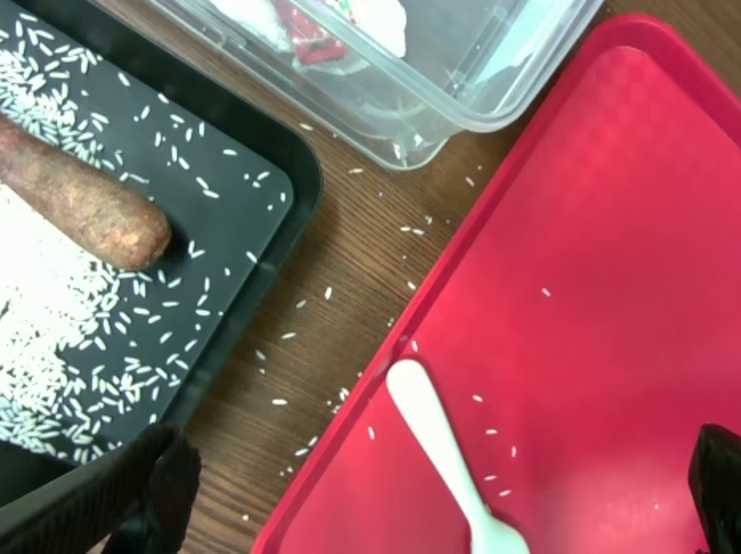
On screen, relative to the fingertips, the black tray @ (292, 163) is higher.
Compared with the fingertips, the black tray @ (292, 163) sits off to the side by 7cm to the left.
